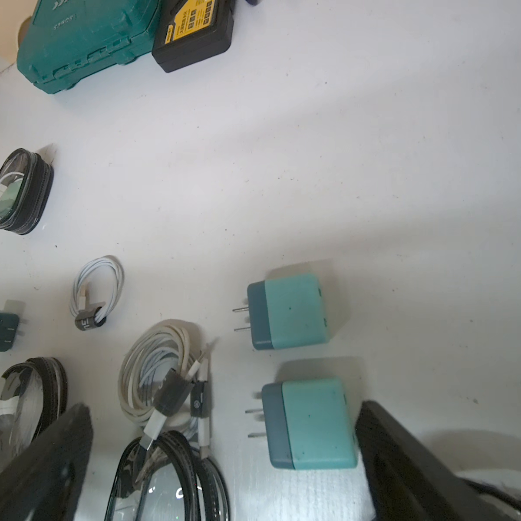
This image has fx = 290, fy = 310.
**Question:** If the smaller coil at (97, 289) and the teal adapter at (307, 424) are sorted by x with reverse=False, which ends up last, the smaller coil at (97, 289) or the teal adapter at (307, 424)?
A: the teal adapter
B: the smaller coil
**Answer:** A: the teal adapter

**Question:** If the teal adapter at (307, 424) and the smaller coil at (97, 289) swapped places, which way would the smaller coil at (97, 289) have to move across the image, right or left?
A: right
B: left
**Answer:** A: right

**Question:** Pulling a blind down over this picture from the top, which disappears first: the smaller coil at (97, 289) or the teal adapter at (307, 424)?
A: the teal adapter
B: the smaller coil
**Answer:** B: the smaller coil

